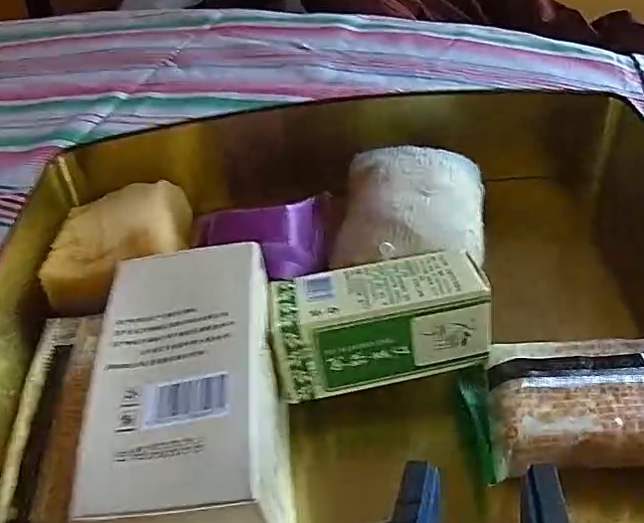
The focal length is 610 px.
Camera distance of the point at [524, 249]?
25.9 cm.
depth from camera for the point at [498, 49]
41.3 cm.
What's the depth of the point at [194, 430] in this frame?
14.5 cm.
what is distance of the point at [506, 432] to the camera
16.9 cm.
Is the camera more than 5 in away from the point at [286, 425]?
Yes.
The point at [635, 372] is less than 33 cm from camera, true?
Yes.
